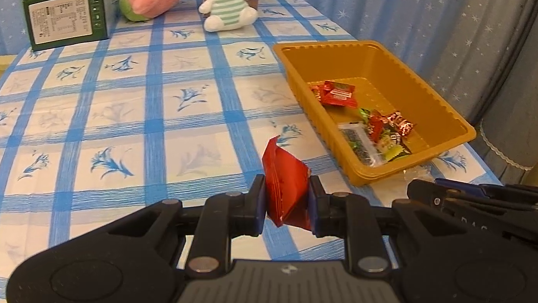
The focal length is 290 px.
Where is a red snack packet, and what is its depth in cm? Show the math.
Position in the image: (336, 94)
Endpoints: (321, 92), (352, 95)
Apparent size = sqrt((352 - 321)^2 + (95 - 92)^2) = 31 px
Actual size ≈ 4.9 cm
Depth = focal length * actual size / apparent size = 290 * 4.9 / 31 = 45.8 cm
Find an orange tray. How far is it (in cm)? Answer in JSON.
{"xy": [387, 87], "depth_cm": 49.3}
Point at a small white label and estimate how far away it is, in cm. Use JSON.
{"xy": [56, 18], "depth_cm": 44.4}
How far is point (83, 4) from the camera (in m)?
0.458
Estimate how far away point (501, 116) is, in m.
1.044
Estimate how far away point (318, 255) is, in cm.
26.5
